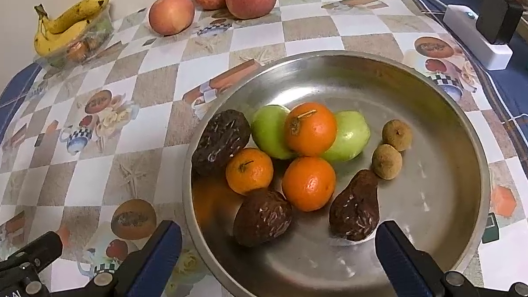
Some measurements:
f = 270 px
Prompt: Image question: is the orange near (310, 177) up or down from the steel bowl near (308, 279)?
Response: up

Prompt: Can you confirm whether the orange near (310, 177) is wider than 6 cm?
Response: no

